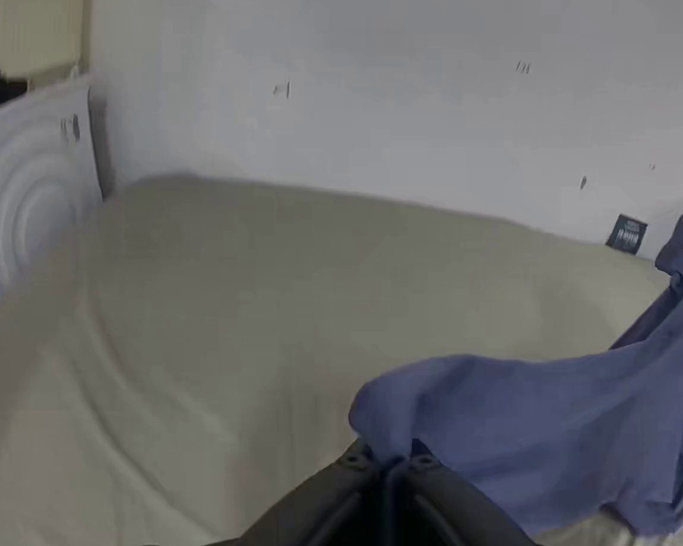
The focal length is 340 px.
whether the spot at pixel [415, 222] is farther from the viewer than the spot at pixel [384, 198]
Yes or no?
No

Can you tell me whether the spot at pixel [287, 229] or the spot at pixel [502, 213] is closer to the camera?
The spot at pixel [287, 229]

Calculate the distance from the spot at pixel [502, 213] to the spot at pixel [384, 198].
39.0 centimetres

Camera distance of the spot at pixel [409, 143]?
92.2 centimetres

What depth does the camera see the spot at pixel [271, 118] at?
91.7 centimetres

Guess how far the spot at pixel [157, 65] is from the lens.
82.4 centimetres

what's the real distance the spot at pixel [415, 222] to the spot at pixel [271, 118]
51.6 centimetres

